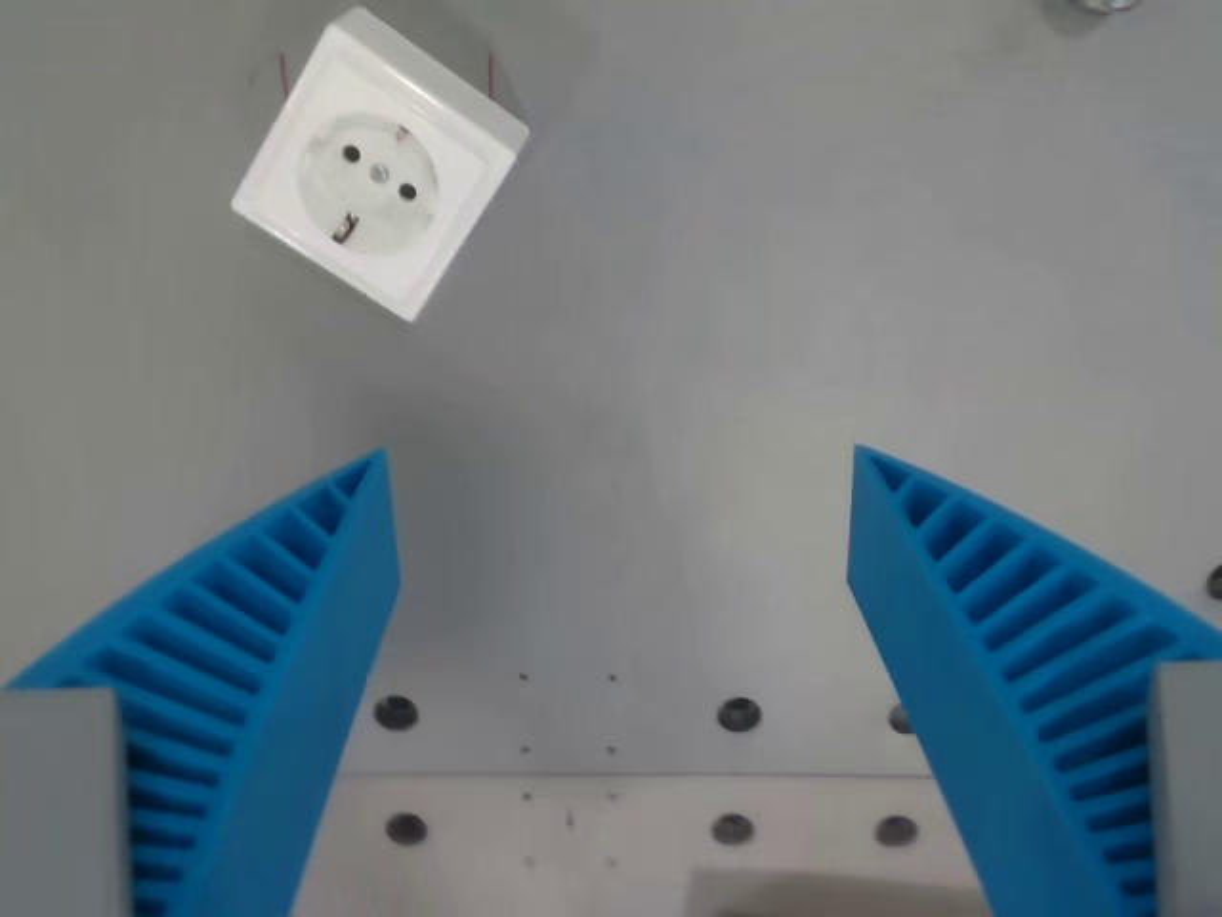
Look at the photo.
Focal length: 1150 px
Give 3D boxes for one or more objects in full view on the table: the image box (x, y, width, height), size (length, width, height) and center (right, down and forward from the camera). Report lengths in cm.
1. white power socket: [233, 8, 296, 313]; [6.3, 6.0, 5.1]; [-6.7, -9.2, 35.5] cm

